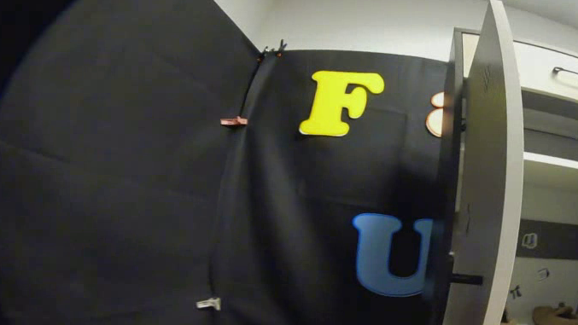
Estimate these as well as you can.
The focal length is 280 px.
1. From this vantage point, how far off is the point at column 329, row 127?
around 107.8 cm
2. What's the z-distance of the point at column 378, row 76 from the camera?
around 111.2 cm
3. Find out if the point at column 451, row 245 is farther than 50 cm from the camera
no
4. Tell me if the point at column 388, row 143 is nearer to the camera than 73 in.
yes
